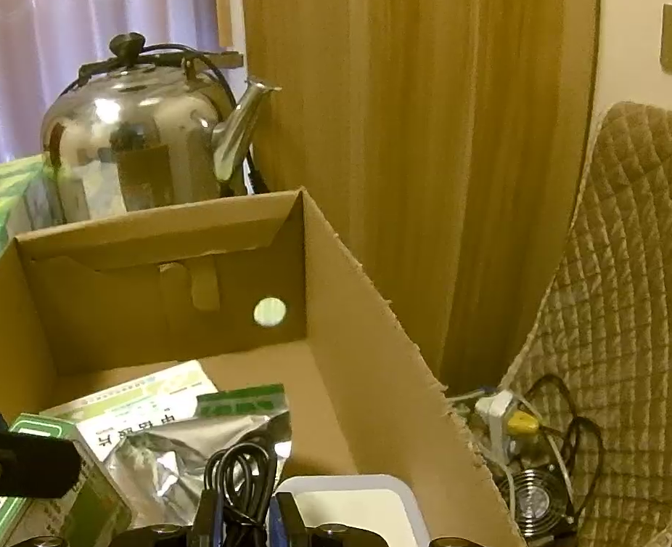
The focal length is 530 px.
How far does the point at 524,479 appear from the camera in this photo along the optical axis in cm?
65.9

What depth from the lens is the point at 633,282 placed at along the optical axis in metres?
0.601

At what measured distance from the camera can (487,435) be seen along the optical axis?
748mm

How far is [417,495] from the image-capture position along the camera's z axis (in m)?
0.220

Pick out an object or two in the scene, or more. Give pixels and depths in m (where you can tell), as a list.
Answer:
- white medicine box (144, 409): 0.330 m
- green carton (43, 512)
- open cardboard box (362, 322): 0.280 m
- small fan (537, 497): 0.634 m
- steel kettle (136, 140): 0.515 m
- coiled black cable (243, 512)

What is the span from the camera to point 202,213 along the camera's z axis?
36.8 cm

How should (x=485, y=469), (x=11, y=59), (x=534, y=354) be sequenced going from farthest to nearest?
1. (x=11, y=59)
2. (x=534, y=354)
3. (x=485, y=469)

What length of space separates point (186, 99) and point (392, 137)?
0.296 metres

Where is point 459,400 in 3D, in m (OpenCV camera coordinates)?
(0.191, 0.185, 0.798)

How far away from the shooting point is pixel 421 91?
2.271 ft

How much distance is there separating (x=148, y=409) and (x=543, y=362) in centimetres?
62.5

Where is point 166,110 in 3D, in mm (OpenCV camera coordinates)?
(-162, -169, 514)

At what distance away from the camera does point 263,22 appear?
615 millimetres

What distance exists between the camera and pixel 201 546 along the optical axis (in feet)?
0.297

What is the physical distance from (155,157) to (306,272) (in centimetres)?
22.7

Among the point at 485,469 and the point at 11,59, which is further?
the point at 11,59

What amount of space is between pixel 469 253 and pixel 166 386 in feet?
1.915

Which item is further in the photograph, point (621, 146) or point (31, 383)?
point (621, 146)
